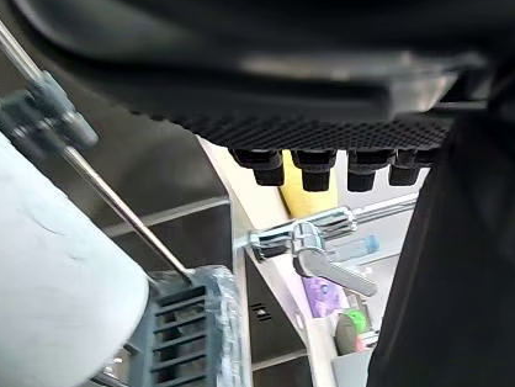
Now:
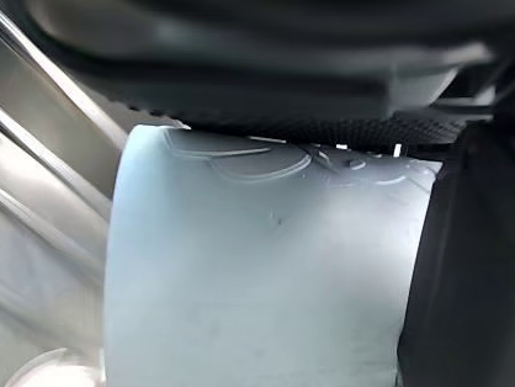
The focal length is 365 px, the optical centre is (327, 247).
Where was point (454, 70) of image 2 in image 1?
on the gripper
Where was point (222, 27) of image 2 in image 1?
on the gripper
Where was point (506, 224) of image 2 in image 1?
on the gripper
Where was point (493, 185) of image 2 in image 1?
on the gripper
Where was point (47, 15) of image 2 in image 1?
on the gripper
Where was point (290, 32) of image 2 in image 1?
on the gripper
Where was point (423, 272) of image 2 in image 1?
on the gripper
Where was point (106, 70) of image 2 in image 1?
on the gripper
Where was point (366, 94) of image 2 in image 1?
on the gripper
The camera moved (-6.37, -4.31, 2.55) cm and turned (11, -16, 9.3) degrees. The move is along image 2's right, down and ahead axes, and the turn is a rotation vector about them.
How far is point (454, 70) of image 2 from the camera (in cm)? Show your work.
In image 1: it moves with the camera, so can't triangulate
Depth by eye: about 5.1 cm
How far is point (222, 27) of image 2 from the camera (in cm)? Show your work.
In image 1: it moves with the camera, so can't triangulate
Depth by eye: about 4.6 cm
